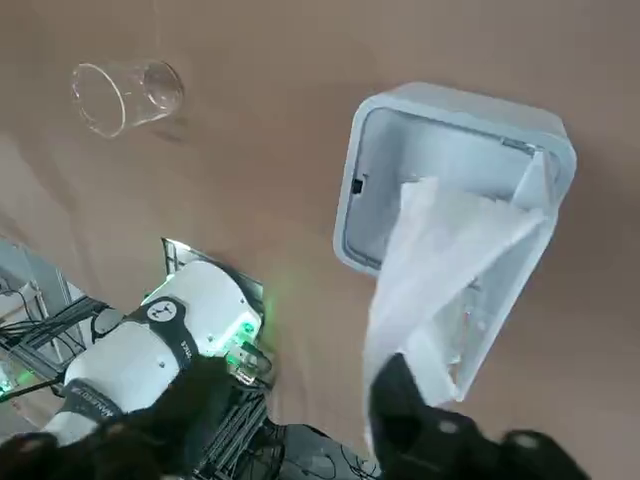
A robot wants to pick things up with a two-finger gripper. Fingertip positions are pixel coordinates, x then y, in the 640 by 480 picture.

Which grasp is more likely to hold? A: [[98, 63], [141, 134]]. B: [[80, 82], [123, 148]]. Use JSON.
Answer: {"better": "A", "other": "slips"}

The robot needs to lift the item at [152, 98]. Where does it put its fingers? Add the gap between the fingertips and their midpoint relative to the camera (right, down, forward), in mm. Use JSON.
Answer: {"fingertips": [[107, 56], [136, 135]], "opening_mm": 90, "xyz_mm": [-239, -175, 457]}

